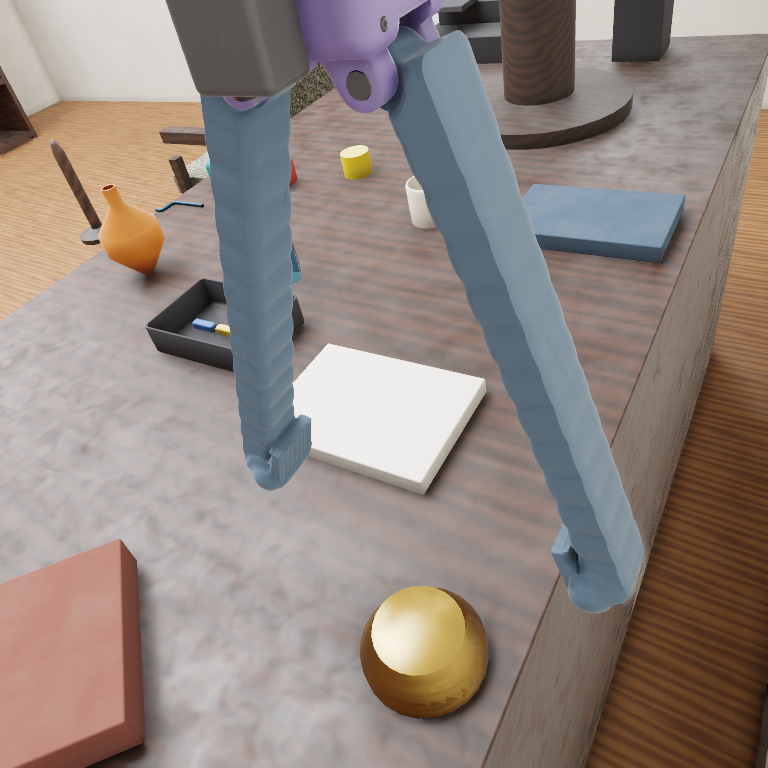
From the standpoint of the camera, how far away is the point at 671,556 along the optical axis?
132.2cm

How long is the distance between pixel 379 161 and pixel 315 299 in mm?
408

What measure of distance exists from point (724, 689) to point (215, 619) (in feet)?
3.304

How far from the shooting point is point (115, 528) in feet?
1.967

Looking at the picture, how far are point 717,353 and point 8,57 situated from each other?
5.160 meters

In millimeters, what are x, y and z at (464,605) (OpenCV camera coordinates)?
(57, 156, 455)

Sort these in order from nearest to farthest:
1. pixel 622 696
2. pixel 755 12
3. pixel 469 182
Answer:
1. pixel 469 182
2. pixel 622 696
3. pixel 755 12

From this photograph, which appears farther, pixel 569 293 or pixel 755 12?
pixel 755 12

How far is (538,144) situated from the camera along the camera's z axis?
40.89 inches

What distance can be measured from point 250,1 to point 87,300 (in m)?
0.857

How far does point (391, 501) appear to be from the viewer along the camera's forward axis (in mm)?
566

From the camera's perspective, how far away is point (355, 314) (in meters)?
0.788

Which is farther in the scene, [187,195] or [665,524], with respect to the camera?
[665,524]

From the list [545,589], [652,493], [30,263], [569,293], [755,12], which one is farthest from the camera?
[30,263]

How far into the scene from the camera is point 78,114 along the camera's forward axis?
4.649 m

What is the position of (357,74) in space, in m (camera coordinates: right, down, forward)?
(-0.008, -0.096, 0.202)

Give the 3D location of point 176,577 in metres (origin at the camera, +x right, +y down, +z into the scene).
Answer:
(-0.175, 0.163, 0.547)

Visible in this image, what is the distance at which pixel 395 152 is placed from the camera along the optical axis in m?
1.135

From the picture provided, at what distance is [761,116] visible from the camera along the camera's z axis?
8.904 feet

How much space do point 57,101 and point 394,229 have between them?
5216 millimetres

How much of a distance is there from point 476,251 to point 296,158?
1.053 m

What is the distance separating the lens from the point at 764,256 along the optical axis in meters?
2.004
